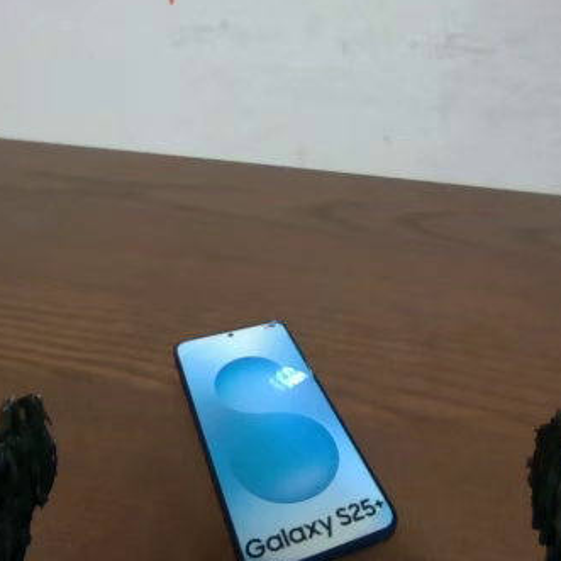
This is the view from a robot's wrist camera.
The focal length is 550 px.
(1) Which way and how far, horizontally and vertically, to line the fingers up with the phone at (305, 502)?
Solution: The offset is 0.7 cm to the right and 14.5 cm down.
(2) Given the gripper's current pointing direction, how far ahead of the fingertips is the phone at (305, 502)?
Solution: 11.0 cm ahead.
